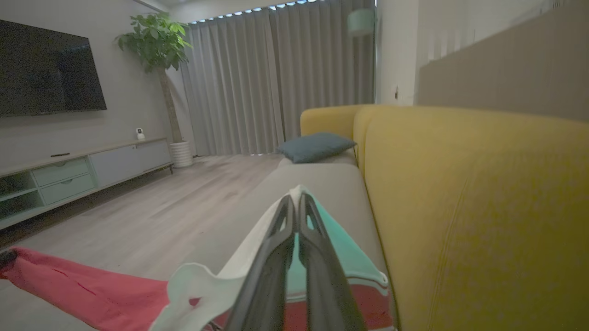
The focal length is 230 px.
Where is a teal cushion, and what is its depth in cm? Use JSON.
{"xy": [305, 150], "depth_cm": 154.9}
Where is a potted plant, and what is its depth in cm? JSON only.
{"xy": [154, 40], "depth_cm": 273.1}
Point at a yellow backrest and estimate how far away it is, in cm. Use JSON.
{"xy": [477, 174], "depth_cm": 29.7}
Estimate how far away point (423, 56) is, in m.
1.351
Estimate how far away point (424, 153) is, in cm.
41.6
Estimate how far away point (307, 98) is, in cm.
347.5
